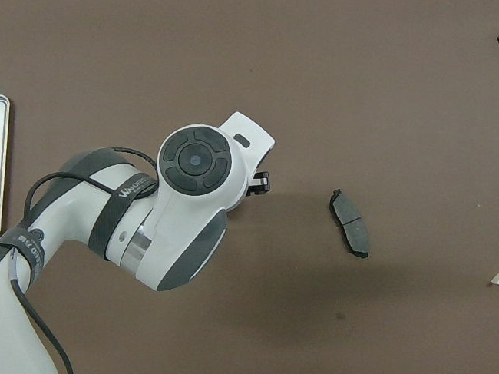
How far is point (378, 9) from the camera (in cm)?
92.5
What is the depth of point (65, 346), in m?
0.84
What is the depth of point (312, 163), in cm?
88.7
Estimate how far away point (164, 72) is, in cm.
89.9
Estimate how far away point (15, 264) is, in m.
0.46
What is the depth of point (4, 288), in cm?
44.3
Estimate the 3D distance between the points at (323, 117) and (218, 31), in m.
0.24
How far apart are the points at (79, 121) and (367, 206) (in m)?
0.50
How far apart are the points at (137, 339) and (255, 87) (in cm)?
45.9
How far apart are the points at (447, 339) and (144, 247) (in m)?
0.57
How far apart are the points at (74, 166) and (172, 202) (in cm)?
11.7
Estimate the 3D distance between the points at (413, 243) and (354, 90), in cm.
27.5
